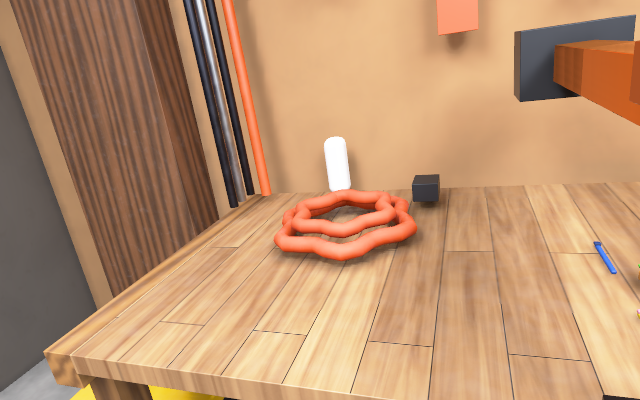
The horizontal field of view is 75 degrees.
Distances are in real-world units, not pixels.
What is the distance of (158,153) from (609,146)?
165.5cm

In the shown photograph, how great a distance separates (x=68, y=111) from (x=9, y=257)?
0.841 metres

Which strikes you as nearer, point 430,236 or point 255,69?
point 430,236

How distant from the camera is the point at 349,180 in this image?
159.4 centimetres

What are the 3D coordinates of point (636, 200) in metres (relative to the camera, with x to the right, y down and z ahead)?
(0.902, 0.001, 1.182)

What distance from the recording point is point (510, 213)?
1.220 metres

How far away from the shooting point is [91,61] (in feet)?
5.410

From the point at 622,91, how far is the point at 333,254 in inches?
26.55

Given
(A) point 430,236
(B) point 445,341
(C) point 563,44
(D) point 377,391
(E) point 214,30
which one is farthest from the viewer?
(E) point 214,30

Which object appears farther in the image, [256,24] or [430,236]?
[256,24]

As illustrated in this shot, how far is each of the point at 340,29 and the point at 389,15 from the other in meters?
0.181

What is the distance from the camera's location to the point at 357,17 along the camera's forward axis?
57.98 inches

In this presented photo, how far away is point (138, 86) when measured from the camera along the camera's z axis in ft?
5.321

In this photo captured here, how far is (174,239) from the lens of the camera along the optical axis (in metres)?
1.846

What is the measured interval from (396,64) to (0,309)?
2.133 meters

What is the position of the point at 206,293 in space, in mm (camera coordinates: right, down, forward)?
(-281, 231, 1028)

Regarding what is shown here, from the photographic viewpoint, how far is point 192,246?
1.323 metres

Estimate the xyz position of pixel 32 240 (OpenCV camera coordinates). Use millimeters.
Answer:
(-1487, 210, 2147)

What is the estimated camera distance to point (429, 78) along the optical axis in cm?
147.0

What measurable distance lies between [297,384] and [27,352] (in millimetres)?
2077

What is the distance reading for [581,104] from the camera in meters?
1.354

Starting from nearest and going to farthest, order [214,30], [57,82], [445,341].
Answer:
[445,341], [214,30], [57,82]

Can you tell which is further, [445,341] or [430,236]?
[430,236]
